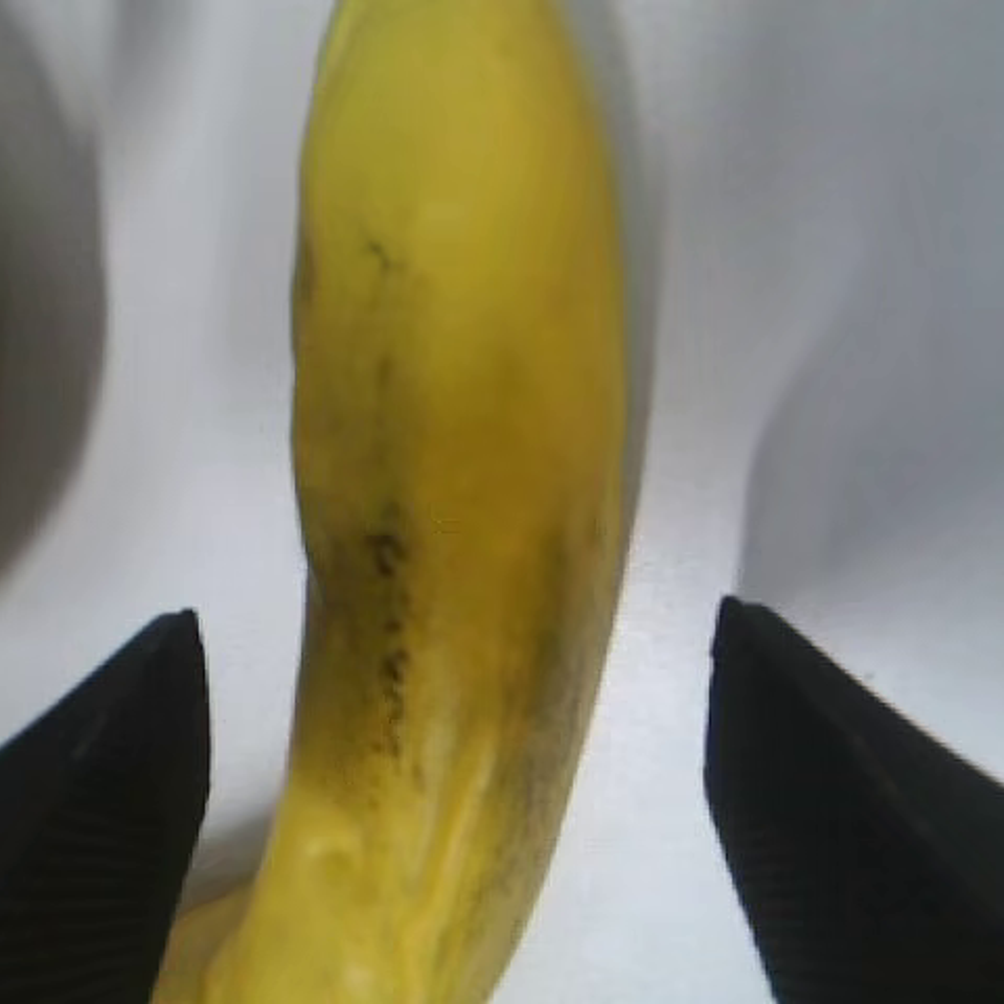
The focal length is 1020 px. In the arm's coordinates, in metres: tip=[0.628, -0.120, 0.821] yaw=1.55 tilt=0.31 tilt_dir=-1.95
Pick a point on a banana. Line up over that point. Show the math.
Banana: at (463, 381)
Spot straight below the gripper: (455, 678)
Error right in the image ≈ 0.003 m
Error up in the image ≈ 0.037 m
Image right, in the arm's axes = (cos(yaw), sin(yaw)) = (cos(1.55), sin(1.55)) = (0.021, 1.000)
Image up, in the arm's axes = (-sin(yaw), cos(yaw)) = (-1.000, 0.021)
Move = error right * image right + error up * image up = 0.003 * (0.021, 1.000) + 0.037 * (-1.000, 0.021) = (-0.037, 0.004) m
Goal = tip + move = (0.628, -0.120) + (-0.037, 0.004) = (0.591, -0.116) m
Distance to move = sqrt((-0.037)^2 + 0.004^2) = 0.037 m
Already lined up (within 0.02 m)? 0.037 >= 0.02, so no
